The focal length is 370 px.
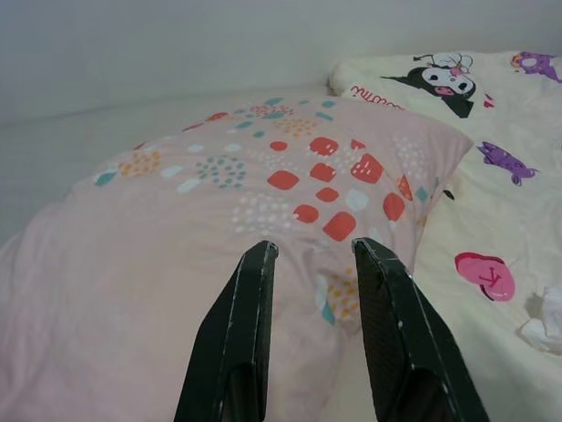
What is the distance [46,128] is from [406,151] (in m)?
0.807

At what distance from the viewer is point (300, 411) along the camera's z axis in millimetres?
287

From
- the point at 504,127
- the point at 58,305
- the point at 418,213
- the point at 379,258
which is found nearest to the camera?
the point at 379,258

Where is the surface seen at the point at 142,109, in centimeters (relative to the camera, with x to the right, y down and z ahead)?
(-32.3, -23.6, 87.6)

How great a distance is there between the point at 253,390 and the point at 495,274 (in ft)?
1.527

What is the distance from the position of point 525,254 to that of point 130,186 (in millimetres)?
488

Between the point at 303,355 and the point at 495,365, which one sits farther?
the point at 495,365

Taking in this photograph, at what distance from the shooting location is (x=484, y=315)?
400 millimetres

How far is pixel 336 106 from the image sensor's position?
0.521 metres

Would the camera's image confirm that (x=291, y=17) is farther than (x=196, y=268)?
Yes

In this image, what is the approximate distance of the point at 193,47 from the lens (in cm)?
83.4

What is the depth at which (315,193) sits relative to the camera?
373mm

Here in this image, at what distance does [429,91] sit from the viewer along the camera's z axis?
0.808m

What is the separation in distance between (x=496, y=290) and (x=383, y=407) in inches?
16.71

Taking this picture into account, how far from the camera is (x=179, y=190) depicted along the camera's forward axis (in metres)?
0.378

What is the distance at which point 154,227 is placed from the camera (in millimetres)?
347

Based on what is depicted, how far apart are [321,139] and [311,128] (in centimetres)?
2.8

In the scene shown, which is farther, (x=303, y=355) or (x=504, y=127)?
(x=504, y=127)

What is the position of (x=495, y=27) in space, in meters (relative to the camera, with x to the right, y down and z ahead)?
(0.539, -0.460, 0.928)

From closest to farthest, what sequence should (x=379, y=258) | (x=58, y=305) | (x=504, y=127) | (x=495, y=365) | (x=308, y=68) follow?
1. (x=379, y=258)
2. (x=58, y=305)
3. (x=495, y=365)
4. (x=504, y=127)
5. (x=308, y=68)

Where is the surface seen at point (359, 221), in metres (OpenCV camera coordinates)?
(0.077, 0.010, 0.367)

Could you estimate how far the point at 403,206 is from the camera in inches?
15.59

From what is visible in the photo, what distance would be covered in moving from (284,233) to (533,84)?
0.802 m
